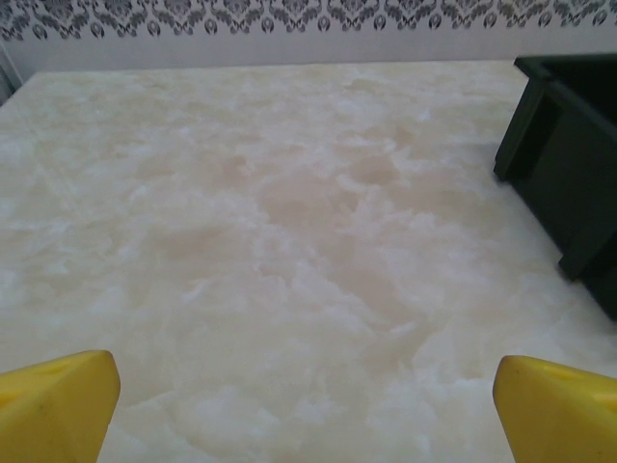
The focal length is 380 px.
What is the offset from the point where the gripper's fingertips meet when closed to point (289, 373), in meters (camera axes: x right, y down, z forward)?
(-0.007, 0.034, 0.092)

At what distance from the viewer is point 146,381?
184mm

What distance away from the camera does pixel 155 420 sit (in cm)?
17.2

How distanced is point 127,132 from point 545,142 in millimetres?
328

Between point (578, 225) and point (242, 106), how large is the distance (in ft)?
0.948

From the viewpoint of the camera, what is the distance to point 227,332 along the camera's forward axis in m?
0.202

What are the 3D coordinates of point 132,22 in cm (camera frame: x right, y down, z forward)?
(-17.7, -22.1, 39.2)

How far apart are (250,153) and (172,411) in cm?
20.3

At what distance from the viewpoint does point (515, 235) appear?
0.808 feet

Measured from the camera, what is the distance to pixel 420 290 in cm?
21.8

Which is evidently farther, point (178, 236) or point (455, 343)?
point (178, 236)

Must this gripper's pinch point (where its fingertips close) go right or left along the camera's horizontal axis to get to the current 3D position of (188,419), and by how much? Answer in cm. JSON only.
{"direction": "left", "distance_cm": 5.3}

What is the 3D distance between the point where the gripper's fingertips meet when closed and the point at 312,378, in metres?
0.098

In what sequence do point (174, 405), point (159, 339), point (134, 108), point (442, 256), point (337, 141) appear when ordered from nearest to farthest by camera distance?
point (174, 405) < point (159, 339) < point (442, 256) < point (337, 141) < point (134, 108)

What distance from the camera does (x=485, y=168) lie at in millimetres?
296

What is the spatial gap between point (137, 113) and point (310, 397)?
0.311 meters

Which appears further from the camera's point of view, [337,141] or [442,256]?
[337,141]

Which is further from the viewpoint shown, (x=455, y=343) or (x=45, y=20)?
(x=45, y=20)

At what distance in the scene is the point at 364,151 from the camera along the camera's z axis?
1.024 ft

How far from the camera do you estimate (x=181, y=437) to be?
0.167 meters

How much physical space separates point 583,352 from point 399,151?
0.187m

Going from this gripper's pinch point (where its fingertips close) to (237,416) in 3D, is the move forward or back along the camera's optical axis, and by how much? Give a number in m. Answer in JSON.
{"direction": "forward", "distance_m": 0.079}

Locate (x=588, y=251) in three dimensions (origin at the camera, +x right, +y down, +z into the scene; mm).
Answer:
(154, 9, 201)

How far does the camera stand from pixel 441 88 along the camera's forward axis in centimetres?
38.7

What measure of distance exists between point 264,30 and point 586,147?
32.7 cm

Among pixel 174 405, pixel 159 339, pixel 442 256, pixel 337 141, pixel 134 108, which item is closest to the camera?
pixel 174 405

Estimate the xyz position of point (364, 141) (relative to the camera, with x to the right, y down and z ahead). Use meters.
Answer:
(0.054, -0.080, 0.323)
